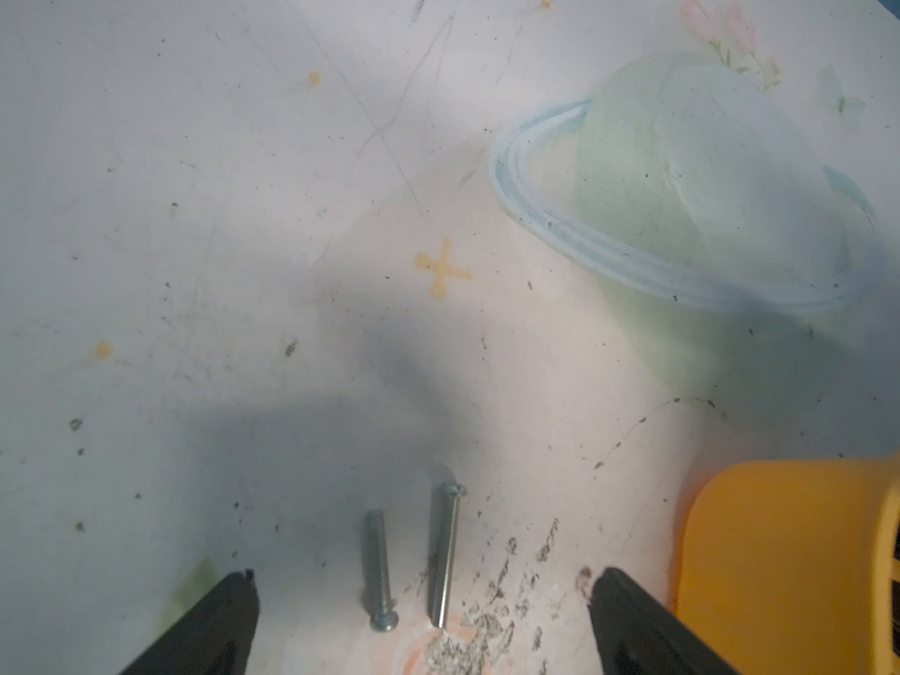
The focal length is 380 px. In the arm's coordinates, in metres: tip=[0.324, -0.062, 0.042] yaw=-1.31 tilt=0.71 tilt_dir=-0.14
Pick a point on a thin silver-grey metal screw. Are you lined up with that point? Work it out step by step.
Thin silver-grey metal screw: at (451, 490)
Going straight down, the gripper lands at: (391, 540)
Offset right in the picture ≈ 0.022 m
Offset up in the picture ≈ 0.015 m
Picture right, in the arm's axes = (cos(yaw), sin(yaw)) = (cos(-1.31), sin(-1.31)) = (0.258, -0.966)
Picture up, in the arm's axes = (-sin(yaw), cos(yaw)) = (0.966, 0.258)
Move = offset right × picture right + offset up × picture up = 0.022 × (0.258, -0.966) + 0.015 × (0.966, 0.258) = (0.020, -0.017) m
New position = tip + move = (0.324, -0.062) + (0.020, -0.017) = (0.344, -0.079) m
Distance to move = √(0.020² + (-0.017)²) = 0.026 m
Lined up (within 0.02 m)? 0.026 ≥ 0.02, so no
